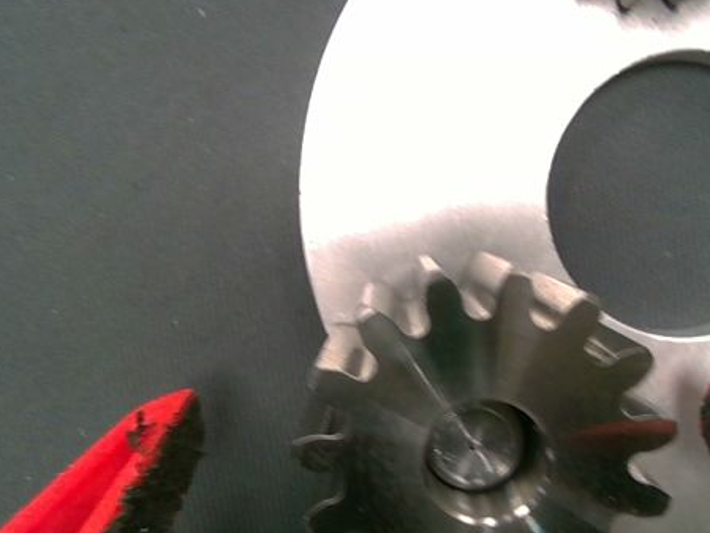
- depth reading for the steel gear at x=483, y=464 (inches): 3.2
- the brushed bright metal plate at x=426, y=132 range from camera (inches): 4.0
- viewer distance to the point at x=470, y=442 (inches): 3.2
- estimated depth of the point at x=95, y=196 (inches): 4.5
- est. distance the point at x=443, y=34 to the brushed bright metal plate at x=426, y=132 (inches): 0.7
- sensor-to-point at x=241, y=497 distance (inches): 4.7
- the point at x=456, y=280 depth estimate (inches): 4.1
